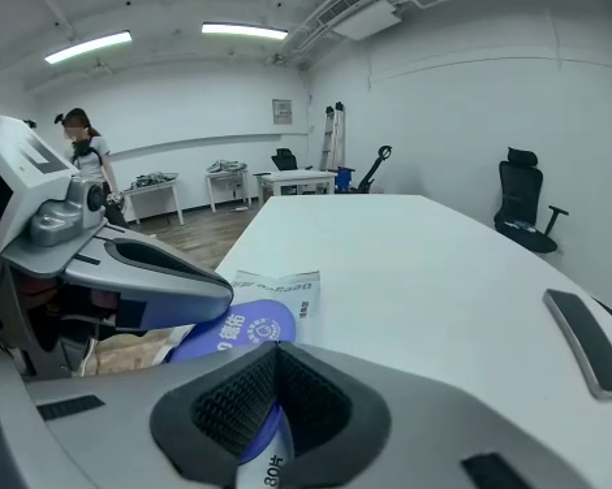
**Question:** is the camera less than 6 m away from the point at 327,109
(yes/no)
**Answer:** Yes

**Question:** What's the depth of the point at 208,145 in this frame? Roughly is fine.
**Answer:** 3.3 m

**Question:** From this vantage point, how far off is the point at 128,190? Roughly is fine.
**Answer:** 2.2 m

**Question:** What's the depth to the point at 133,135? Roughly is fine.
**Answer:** 2.4 m

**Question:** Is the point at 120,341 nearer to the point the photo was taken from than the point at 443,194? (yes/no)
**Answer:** Yes

